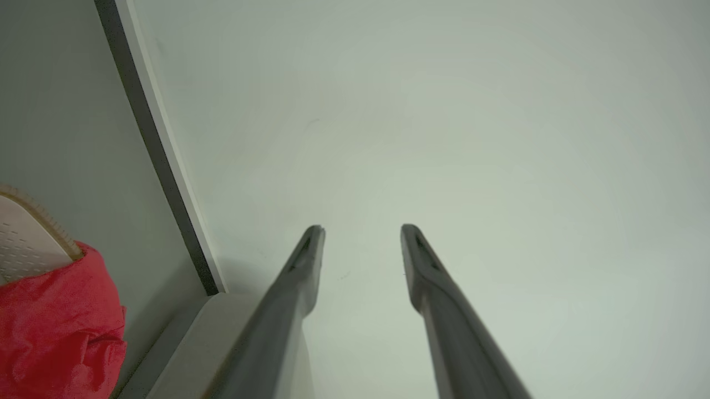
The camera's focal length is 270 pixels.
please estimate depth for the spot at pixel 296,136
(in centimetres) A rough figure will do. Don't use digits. fifty-five centimetres
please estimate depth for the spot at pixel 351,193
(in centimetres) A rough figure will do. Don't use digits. sixty-one centimetres
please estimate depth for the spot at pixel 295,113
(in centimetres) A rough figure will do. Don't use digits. fifty-two centimetres
